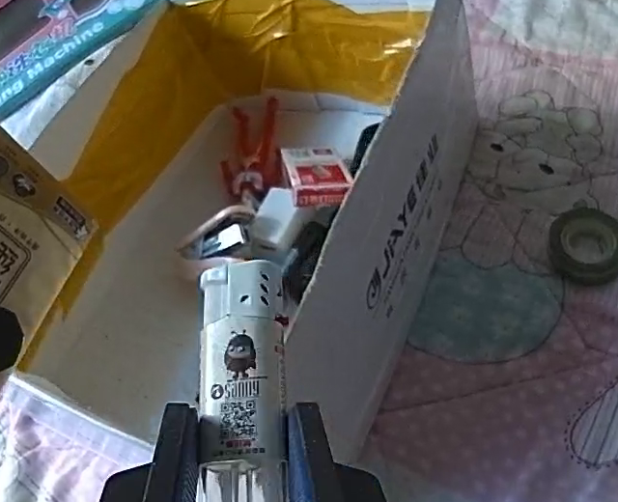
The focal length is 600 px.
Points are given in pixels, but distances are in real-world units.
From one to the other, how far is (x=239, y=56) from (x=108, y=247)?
0.590 feet

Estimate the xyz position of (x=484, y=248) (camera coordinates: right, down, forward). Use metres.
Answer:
(0.105, -0.002, 0.347)

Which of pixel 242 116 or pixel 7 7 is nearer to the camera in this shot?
pixel 242 116

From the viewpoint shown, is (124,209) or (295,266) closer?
(295,266)

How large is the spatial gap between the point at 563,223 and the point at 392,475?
0.569 ft

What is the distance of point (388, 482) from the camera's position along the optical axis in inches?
10.88

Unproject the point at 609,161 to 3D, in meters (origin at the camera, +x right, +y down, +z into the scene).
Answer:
(0.201, -0.059, 0.357)

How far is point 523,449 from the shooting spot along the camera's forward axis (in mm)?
266

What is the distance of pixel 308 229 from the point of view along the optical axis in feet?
1.24

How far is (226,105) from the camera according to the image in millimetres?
496

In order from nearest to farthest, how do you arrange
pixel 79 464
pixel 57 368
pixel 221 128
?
pixel 79 464 → pixel 57 368 → pixel 221 128

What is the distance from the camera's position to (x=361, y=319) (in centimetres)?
25.3

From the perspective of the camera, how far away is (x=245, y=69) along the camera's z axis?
46.0cm

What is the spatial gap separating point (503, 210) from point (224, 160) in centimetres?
21.2

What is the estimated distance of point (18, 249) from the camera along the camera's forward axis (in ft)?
0.49

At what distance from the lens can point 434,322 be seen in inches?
12.81

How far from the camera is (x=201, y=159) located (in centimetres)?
46.8

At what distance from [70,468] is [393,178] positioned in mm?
256

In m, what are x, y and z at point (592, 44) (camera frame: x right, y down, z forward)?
(0.236, -0.167, 0.429)

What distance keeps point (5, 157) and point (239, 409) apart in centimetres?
9.6

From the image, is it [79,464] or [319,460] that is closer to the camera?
[319,460]

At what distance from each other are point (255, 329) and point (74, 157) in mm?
297

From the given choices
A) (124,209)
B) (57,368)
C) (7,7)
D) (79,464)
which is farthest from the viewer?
(7,7)
